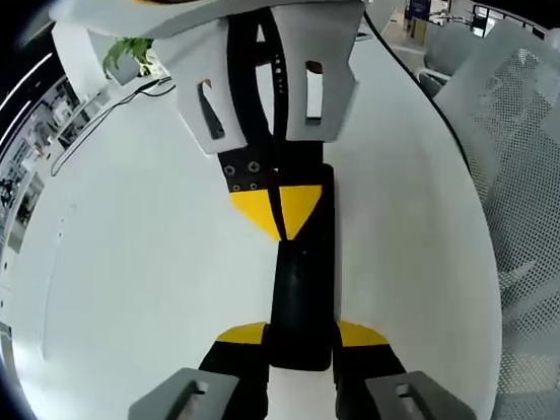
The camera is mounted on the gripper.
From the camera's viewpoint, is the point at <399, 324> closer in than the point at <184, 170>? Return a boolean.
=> true
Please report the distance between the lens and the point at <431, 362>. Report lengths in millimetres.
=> Depth: 90 mm.
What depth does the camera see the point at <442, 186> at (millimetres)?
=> Its depth is about 160 mm.
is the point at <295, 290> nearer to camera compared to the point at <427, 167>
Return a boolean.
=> true
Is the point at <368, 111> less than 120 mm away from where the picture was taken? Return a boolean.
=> false
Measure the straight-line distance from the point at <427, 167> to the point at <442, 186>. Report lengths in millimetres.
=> My estimate is 25 mm.
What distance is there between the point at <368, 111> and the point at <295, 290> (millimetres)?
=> My estimate is 231 mm.
